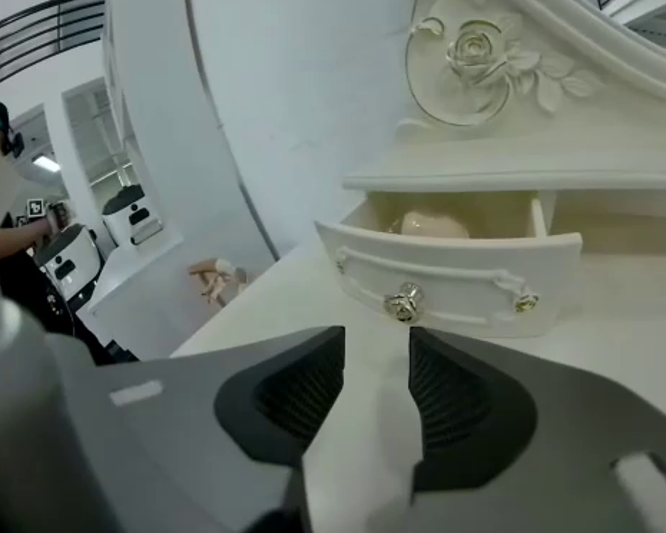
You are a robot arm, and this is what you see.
Operator: quick check: pixel column 204, row 66 or pixel column 390, row 188 closer to cam?
Robot: pixel column 390, row 188
Operator: Is pixel column 368, row 93 nearer the camera than pixel column 543, row 102 is? Return a boolean.
Robot: false
Operator: Find out if pixel column 491, row 90 is farther than 3 inches from the camera
Return a boolean.
Robot: true
Operator: What's the depth to pixel column 307, row 287, in inches?
Robot: 9.6
Operator: Work out how far pixel column 522, row 86 is from the camera's viewpoint. (Unit: inches)
Robot: 4.9
Operator: Pixel column 390, row 188 and pixel column 368, row 93: distance, in inches?
Robot: 9.9
